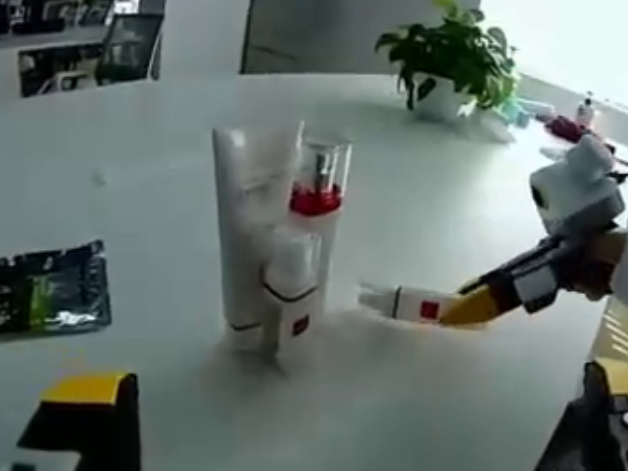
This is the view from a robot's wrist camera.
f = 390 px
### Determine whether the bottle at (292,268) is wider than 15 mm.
yes

